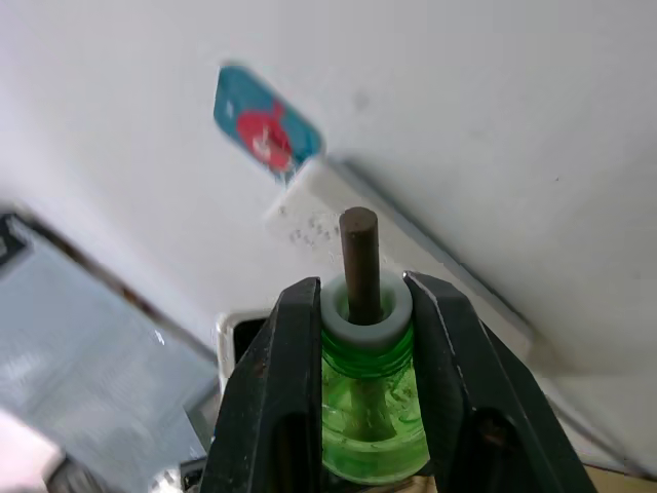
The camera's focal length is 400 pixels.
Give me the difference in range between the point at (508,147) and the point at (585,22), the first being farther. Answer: approximately 49 mm
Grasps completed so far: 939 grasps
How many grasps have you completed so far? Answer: I have completed 939 grasps so far.
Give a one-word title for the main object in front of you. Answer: Bottle
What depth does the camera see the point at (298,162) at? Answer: approximately 282 mm
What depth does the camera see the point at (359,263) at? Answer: approximately 81 mm
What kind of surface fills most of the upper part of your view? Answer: a plain white surface
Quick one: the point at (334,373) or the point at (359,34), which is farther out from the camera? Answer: the point at (359,34)
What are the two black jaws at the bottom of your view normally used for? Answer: gripping and holding objects
